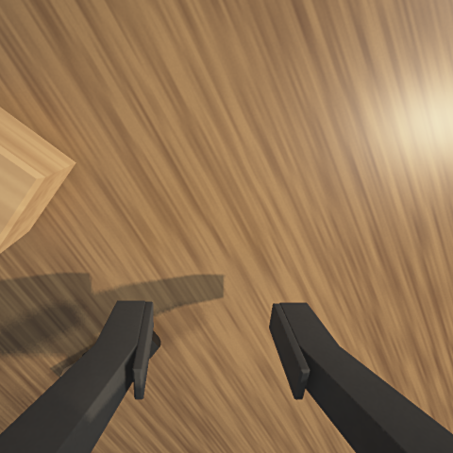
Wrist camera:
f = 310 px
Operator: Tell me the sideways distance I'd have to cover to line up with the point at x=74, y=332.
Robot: left 5.6 centimetres
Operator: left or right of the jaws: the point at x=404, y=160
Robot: right
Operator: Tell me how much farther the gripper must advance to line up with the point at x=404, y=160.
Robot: 2.6 centimetres
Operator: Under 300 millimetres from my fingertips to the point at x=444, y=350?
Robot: yes
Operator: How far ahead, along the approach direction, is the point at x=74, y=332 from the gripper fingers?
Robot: 2.2 centimetres
